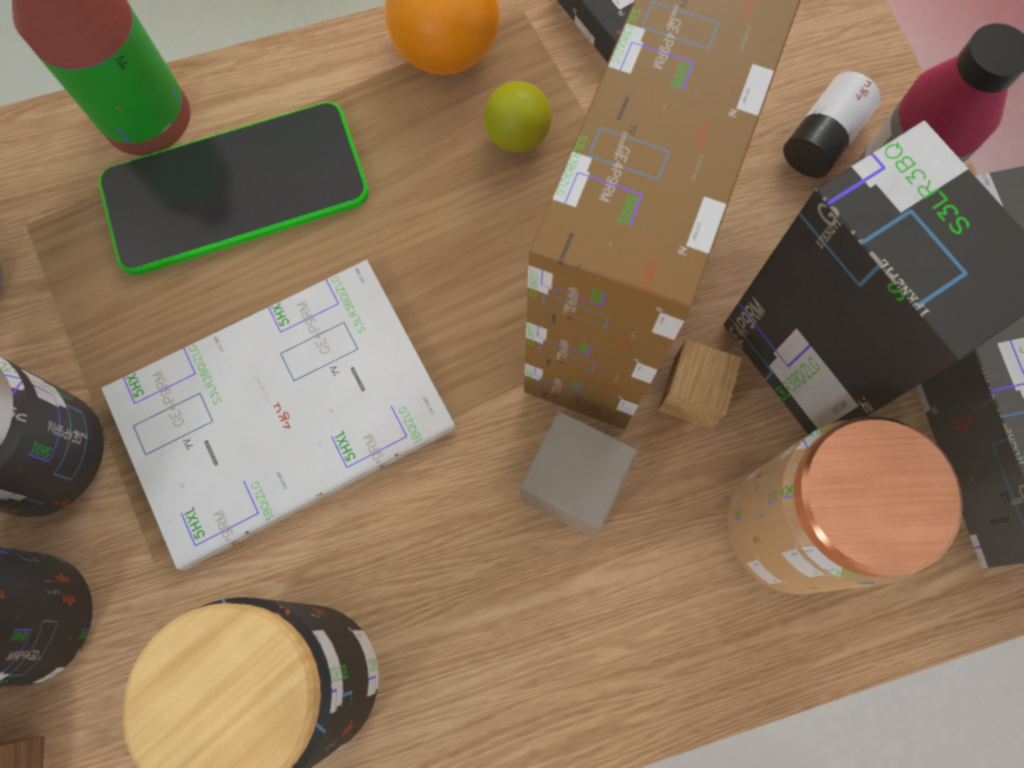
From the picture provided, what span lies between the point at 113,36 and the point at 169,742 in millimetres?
367

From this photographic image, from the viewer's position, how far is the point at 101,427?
49.5 centimetres

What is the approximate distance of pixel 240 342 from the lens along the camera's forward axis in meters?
0.505

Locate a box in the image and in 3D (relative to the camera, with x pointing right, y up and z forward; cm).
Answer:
(881, 283), at (15.5, 4.2, 35.4)

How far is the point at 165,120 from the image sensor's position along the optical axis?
0.535 metres

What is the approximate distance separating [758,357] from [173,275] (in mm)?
362

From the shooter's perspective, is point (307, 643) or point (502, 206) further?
point (502, 206)

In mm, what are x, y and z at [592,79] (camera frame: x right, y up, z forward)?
(54, 204, 568)

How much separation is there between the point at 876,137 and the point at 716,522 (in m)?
0.243

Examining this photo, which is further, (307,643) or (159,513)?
(159,513)

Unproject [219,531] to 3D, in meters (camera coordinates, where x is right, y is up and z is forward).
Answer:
(-0.164, -0.083, 0.474)

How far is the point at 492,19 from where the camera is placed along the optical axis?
528mm

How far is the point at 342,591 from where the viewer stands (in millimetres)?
475

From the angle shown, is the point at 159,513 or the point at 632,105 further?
the point at 159,513

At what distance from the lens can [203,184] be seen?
0.537m

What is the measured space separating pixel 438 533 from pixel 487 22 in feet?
1.027

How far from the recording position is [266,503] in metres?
0.478

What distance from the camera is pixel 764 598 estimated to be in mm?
473
